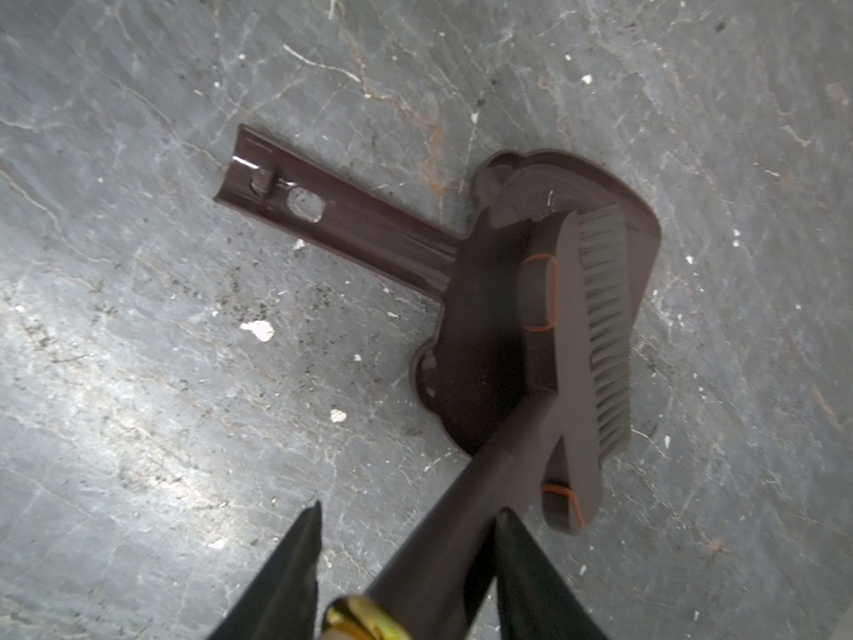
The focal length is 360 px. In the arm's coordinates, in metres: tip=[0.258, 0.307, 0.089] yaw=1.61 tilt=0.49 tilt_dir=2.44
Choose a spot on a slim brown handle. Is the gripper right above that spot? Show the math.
Slim brown handle: at (356, 225)
Going straight down, the gripper lands at: (343, 414)
Error right in the image ≈ 0.007 m
Error up in the image ≈ 0.083 m
Image right, in the arm's axes = (cos(yaw), sin(yaw)) = (cos(1.61), sin(1.61)) = (-0.039, 0.999)
Image up, in the arm's axes = (-sin(yaw), cos(yaw)) = (-0.999, -0.039)
Move = error right · image right + error up · image up = 0.007 · (-0.039, 0.999) + 0.083 · (-0.999, -0.039) = (-0.083, 0.004) m
Target = tip + move = (0.258, 0.307) + (-0.083, 0.004) = (0.175, 0.311) m
Distance to move = √((-0.083)² + 0.004²) = 0.083 m
Lined up (within 0.02 m)? 0.083 ≥ 0.02, so no
